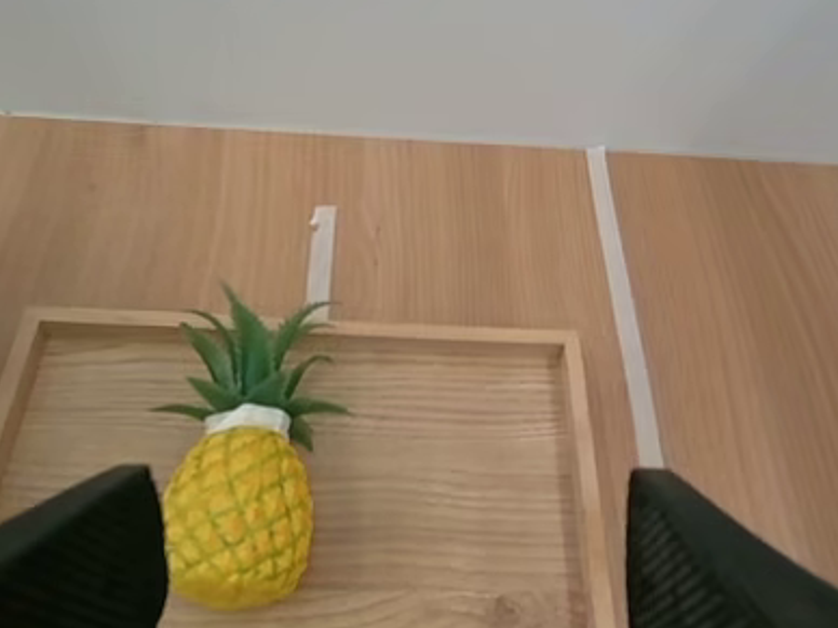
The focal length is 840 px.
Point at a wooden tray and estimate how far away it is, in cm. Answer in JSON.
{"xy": [456, 577], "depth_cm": 34.9}
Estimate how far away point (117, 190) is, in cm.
45.6
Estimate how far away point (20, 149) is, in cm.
46.4
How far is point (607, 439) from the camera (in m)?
0.405
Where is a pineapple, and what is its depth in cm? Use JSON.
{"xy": [236, 501], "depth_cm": 29.8}
